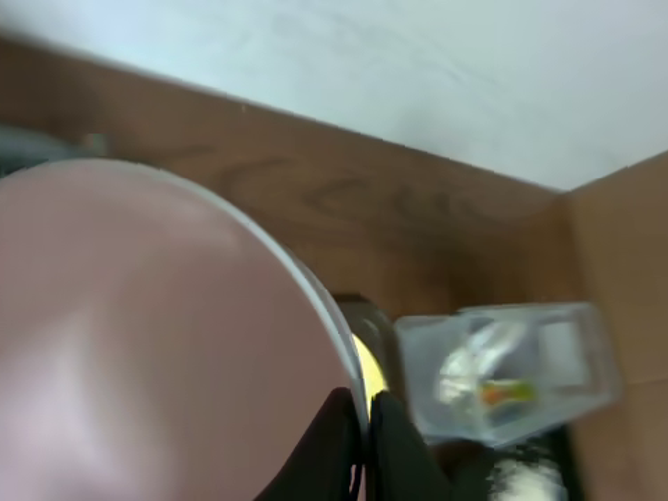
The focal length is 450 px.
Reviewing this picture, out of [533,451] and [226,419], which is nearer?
[226,419]

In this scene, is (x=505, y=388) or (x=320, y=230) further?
(x=505, y=388)

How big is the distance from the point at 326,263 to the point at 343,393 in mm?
406

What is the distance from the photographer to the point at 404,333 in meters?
0.51

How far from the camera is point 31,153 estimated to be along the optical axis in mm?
326

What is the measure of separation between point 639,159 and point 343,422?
97.8 cm

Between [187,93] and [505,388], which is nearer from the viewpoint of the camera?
[187,93]

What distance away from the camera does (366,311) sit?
0.49 meters

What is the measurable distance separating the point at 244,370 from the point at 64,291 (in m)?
0.06

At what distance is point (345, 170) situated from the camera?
1.833 ft

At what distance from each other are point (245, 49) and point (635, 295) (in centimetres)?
82.0

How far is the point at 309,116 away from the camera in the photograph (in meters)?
0.54

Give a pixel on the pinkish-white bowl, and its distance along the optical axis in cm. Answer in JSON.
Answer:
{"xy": [98, 334], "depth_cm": 13.6}

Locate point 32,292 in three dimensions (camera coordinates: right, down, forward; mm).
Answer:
(-81, 12, 127)

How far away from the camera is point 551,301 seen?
2.559 ft

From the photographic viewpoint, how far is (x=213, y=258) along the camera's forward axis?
0.13m

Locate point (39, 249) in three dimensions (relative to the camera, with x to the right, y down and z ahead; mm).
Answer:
(-78, 0, 125)

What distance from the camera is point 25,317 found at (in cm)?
12.7
